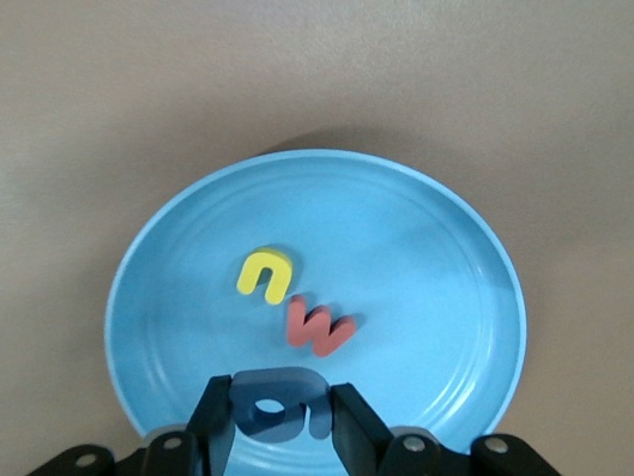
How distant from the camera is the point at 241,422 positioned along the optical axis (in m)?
0.146

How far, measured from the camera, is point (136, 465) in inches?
4.50

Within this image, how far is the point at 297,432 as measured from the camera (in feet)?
0.487

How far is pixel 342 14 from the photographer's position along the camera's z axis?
0.640 feet

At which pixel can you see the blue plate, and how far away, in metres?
(410, 264), 0.228 metres

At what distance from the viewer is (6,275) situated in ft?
0.760

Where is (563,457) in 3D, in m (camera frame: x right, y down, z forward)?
(0.146, 0.130, 0.274)

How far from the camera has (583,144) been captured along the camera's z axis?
21.4cm

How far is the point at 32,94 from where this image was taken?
20.4 cm

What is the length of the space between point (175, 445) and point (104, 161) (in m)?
0.146

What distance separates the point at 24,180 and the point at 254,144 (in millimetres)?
111

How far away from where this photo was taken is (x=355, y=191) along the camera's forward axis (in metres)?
0.214

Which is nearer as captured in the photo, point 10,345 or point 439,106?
point 439,106

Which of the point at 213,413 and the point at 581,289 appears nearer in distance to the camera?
the point at 213,413

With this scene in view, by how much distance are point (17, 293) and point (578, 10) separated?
296 millimetres

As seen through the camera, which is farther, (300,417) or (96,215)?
(96,215)

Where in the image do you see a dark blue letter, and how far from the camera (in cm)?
(279,401), 14.4 cm

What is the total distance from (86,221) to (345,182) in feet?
0.414

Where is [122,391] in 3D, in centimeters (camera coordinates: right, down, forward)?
(-9.5, 7.5, 22.6)
